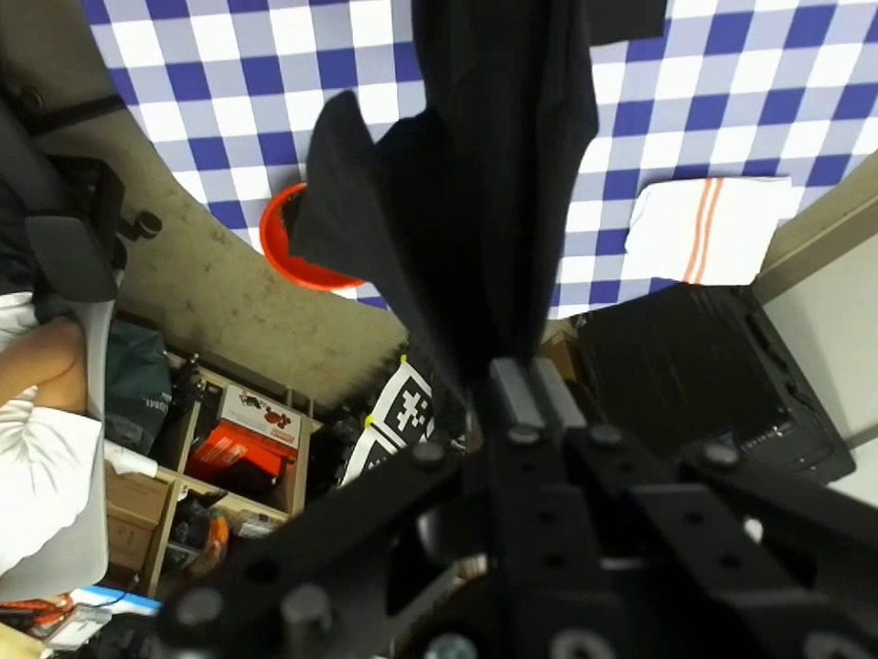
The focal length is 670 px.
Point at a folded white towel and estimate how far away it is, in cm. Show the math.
Pixel: (702, 228)
Edge pixels: (628, 231), (776, 231)
Span in pixels = 776 − 628 = 148 px
Physical span ≈ 19.4 cm
Depth = focal length × physical span ÷ span in pixels = 670 × 19.4 ÷ 148 = 87.8 cm
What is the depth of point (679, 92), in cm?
75.9
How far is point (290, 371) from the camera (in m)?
2.379
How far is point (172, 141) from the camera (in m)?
0.813
